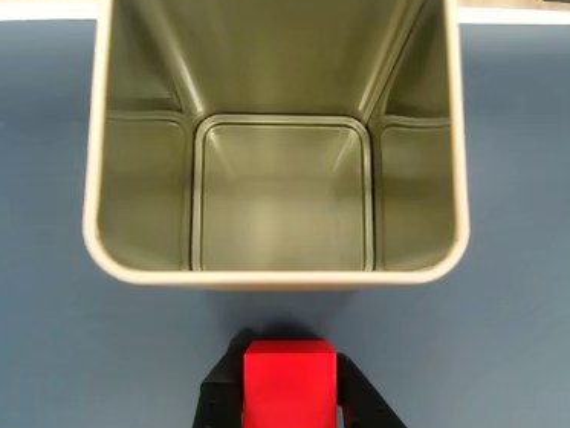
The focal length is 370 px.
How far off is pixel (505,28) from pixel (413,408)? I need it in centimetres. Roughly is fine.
19 cm
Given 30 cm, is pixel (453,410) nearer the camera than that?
yes
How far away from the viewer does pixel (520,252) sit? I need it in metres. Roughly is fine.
0.17 m
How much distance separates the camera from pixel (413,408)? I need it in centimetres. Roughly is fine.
15 cm
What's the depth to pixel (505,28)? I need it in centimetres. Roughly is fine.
19 cm
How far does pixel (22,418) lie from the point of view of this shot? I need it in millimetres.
148 mm
